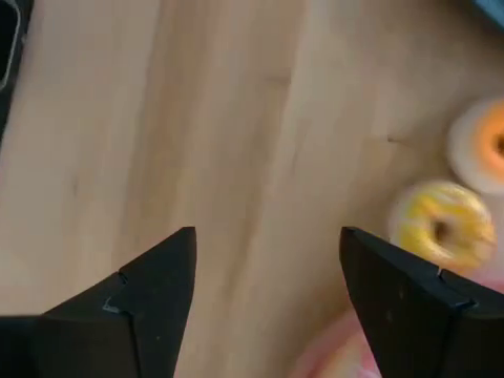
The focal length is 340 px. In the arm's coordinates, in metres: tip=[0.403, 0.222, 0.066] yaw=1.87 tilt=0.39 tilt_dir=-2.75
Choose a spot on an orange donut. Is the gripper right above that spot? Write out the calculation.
Orange donut: pixel (503, 142)
Spot straight below the gripper: (268, 227)
Error right in the picture ≈ 0.111 m
Error up in the picture ≈ 0.042 m
Picture right, in the arm's axes = (cos(yaw), sin(yaw)) = (cos(1.87), sin(1.87)) = (-0.295, 0.956)
Picture up, in the arm's axes = (-sin(yaw), cos(yaw)) = (-0.956, -0.295)
Move = error right × picture right + error up × picture up = 0.111 × (-0.295, 0.956) + 0.042 × (-0.956, -0.295) = (-0.073, 0.094) m
New position = tip + move = (0.403, 0.222) + (-0.073, 0.094) = (0.330, 0.316) m
Length of the move = √((-0.073)² + 0.094²) = 0.119 m
Lined up (within 0.02 m)? 0.119 ≥ 0.02, so no
